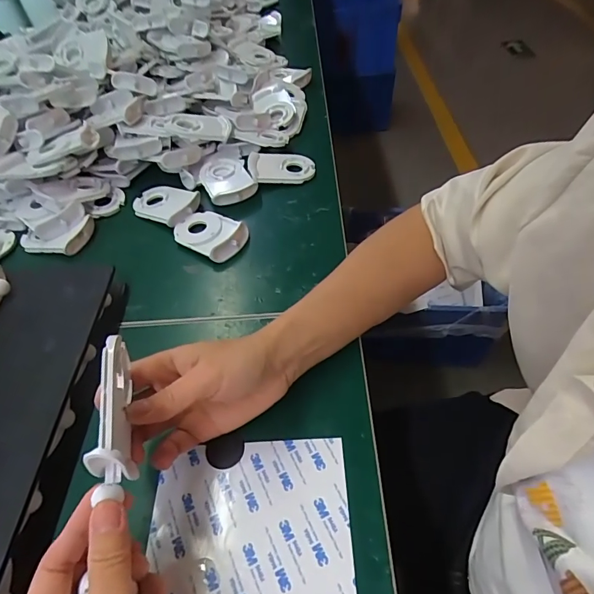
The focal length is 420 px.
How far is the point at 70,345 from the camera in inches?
14.02

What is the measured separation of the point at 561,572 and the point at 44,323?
0.419 meters

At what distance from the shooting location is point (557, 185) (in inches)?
9.02

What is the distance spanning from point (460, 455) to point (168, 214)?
1.463 ft

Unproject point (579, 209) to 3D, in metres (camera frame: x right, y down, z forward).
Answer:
(0.151, -0.047, 0.222)

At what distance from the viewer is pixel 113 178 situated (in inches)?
21.79

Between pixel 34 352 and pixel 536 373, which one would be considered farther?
pixel 34 352

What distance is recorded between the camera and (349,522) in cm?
28.0

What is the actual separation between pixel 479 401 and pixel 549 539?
28.3cm

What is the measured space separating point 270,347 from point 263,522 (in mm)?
119

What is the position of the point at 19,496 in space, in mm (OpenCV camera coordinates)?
(-189, 135, 282)

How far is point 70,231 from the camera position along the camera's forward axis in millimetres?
485

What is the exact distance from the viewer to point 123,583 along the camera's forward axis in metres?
0.203

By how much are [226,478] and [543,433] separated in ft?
0.695

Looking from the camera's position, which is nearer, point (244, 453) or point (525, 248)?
point (525, 248)

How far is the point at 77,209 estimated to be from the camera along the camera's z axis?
496 mm

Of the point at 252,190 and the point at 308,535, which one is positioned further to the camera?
the point at 252,190

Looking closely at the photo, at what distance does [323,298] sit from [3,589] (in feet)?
0.940

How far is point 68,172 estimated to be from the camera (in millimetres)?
531

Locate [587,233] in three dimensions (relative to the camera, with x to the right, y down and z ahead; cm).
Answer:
(15.6, -3.4, 22.4)

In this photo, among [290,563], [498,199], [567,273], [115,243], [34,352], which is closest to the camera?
[567,273]

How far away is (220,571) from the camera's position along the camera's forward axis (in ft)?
0.881

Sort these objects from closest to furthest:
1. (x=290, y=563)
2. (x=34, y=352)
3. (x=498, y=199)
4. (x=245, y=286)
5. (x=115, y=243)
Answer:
(x=290, y=563) < (x=498, y=199) < (x=34, y=352) < (x=245, y=286) < (x=115, y=243)
